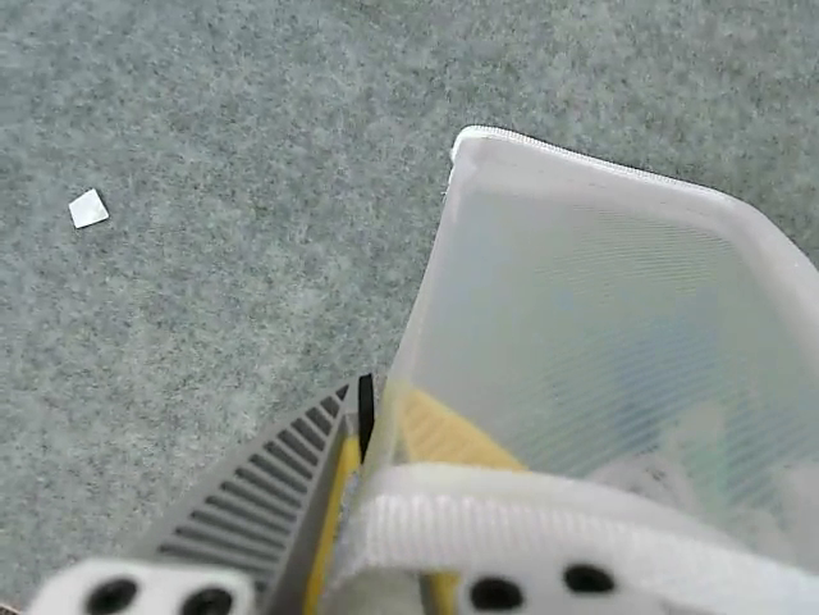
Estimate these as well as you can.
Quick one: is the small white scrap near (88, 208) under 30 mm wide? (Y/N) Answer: Y
